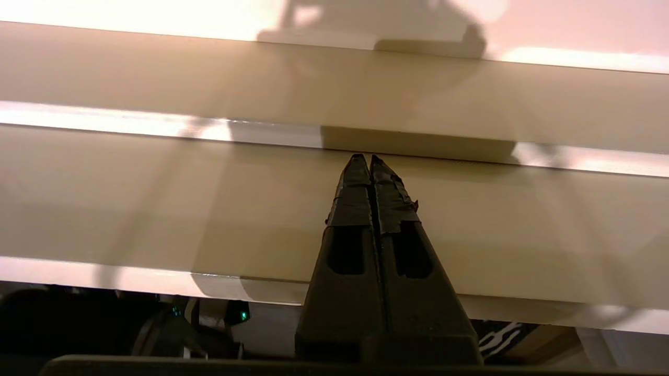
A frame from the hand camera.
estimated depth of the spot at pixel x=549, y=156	7 in.
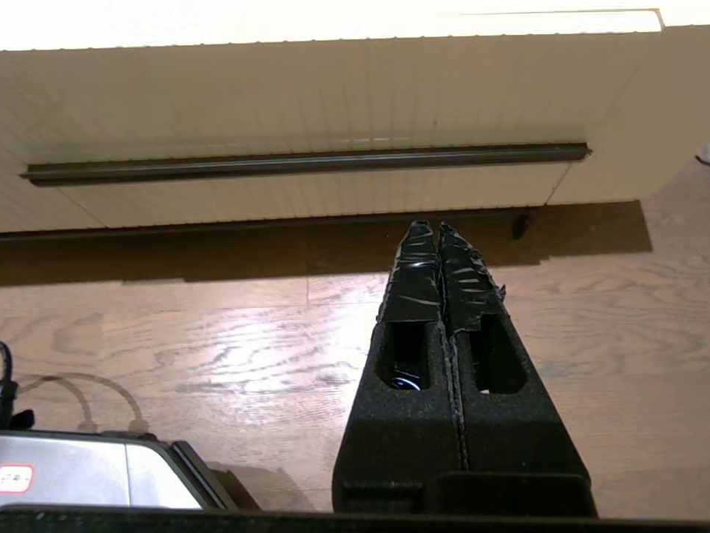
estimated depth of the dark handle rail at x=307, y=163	20 in.
